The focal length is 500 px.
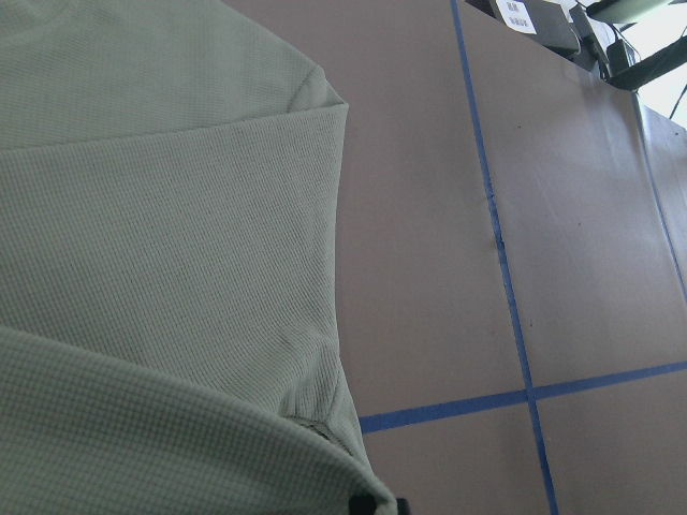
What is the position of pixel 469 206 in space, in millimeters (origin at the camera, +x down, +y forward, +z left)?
(-47, 430, -108)

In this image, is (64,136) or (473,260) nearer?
(64,136)

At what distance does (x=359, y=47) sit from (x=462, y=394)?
280mm

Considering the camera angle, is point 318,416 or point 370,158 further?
point 370,158

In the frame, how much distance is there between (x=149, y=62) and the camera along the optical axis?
280 millimetres

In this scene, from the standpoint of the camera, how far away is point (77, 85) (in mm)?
251

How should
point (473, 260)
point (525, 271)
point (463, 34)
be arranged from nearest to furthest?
point (473, 260)
point (525, 271)
point (463, 34)

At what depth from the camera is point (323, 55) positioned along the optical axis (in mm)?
372

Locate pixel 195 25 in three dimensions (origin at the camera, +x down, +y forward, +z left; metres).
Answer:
(-0.145, 0.306, 0.091)

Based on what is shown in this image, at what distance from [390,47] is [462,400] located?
293 millimetres

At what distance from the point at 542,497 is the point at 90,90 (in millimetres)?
409

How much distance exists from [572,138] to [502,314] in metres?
0.297

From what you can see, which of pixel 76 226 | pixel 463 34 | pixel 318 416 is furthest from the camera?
pixel 463 34

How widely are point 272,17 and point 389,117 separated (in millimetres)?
114

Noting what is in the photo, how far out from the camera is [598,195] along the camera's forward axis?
595mm

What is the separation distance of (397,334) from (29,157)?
233 mm

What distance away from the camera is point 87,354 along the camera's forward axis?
174 mm

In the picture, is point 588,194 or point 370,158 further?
point 588,194

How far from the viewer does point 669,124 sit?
85.2 centimetres

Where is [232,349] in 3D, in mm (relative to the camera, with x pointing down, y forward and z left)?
(46, 259, 58)

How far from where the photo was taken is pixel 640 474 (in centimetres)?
47.7

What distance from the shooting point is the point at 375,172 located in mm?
371

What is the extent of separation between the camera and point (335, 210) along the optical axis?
0.330m
